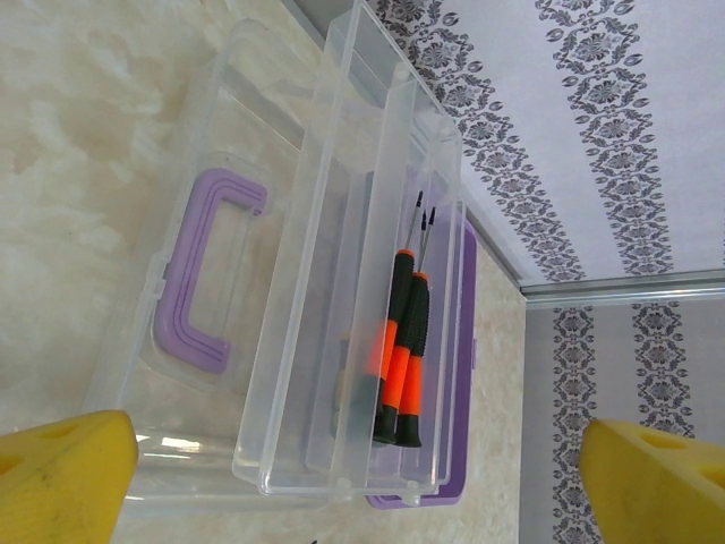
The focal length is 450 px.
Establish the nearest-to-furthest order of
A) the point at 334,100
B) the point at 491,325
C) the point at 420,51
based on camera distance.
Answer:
the point at 334,100, the point at 420,51, the point at 491,325

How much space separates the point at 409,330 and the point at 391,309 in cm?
1.5

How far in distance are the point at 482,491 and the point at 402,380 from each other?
456 mm

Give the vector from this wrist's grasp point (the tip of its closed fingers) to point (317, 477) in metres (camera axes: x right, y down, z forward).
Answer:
(-0.016, 0.048, 0.087)

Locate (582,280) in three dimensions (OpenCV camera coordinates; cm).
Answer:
(42.6, 0.9, 82.9)

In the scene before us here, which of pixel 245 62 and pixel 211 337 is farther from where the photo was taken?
pixel 245 62

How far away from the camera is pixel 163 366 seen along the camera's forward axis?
25.4cm

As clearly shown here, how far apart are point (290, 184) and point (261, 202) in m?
0.04

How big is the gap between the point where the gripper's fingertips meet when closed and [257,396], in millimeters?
80

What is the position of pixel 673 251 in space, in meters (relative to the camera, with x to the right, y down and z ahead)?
(0.499, -0.039, 0.691)

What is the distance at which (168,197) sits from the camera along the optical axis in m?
0.27

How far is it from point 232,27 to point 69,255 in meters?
0.21

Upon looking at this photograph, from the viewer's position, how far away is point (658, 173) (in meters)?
0.55

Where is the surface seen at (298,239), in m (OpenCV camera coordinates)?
(-0.023, -0.015, 0.182)

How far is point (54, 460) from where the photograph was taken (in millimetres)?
71

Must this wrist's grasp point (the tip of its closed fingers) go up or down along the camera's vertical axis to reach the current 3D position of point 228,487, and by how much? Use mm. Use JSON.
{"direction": "down", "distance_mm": 100}

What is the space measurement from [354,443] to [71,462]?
0.14 meters

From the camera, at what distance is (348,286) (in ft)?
0.88

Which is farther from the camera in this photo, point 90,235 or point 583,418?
point 583,418

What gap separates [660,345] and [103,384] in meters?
0.82

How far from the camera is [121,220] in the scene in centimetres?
24.5

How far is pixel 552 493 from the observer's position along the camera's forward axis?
73.7 cm

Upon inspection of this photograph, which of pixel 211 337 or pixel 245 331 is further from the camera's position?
pixel 245 331

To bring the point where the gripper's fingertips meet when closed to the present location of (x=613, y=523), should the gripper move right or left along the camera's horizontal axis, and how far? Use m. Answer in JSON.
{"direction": "right", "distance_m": 0.048}

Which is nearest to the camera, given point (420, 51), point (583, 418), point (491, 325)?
point (420, 51)

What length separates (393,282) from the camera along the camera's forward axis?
9.70 inches

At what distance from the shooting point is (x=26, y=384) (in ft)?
0.66
